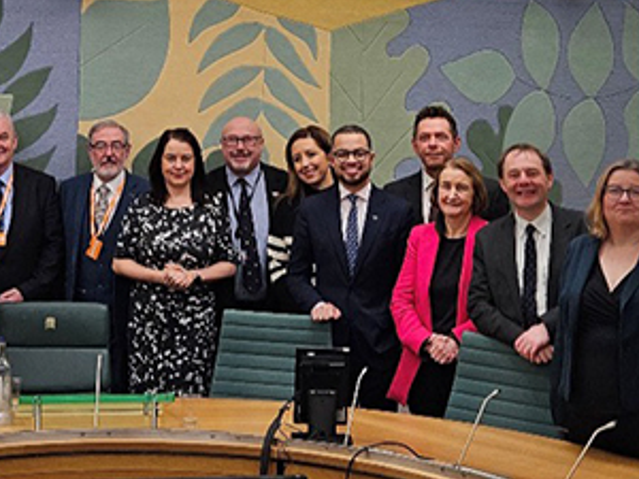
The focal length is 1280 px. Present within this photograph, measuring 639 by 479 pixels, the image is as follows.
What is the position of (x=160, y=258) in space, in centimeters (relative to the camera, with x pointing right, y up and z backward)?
(-59, -7, -474)

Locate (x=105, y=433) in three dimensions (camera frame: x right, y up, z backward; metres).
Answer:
(-0.55, -0.50, -3.28)

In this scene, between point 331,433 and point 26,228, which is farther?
point 26,228

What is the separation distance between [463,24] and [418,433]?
10.2 ft

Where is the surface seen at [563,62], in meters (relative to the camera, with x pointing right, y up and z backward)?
(1.16, 0.84, -6.17)

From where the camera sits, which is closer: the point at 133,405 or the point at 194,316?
the point at 133,405

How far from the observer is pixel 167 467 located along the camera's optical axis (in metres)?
3.19

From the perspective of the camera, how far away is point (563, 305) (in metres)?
3.52

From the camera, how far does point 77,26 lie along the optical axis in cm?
580

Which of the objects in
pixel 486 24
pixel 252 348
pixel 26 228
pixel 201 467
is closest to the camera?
pixel 201 467

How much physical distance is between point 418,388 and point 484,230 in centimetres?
63

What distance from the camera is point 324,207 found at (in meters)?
4.74

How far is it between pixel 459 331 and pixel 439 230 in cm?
39

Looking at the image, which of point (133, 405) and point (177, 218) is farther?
point (177, 218)

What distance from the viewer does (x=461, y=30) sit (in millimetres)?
6083

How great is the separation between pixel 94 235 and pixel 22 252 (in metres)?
0.30

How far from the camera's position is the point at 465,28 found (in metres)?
6.09

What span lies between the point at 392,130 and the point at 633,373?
111 inches

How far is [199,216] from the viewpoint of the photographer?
4780 mm

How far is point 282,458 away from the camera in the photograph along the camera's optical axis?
3.12 metres

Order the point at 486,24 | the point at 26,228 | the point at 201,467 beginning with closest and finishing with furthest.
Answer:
the point at 201,467, the point at 26,228, the point at 486,24

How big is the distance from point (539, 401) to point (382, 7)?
9.16 feet

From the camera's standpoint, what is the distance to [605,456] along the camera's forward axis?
318 cm
